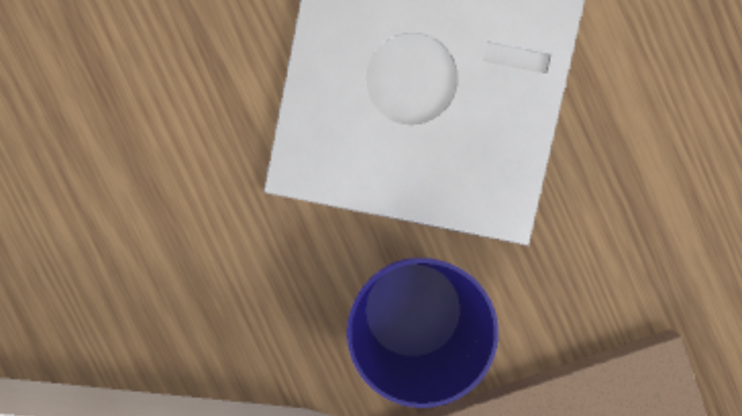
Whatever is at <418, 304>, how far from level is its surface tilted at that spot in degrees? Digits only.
0

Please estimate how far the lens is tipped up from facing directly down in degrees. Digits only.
5

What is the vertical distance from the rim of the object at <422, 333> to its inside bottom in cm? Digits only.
4.4

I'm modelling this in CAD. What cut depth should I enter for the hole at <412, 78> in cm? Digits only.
0.4

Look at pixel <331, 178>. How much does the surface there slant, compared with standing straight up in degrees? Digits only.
90

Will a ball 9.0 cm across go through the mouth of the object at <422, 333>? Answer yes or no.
no

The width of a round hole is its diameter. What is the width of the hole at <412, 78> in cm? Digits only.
3.6

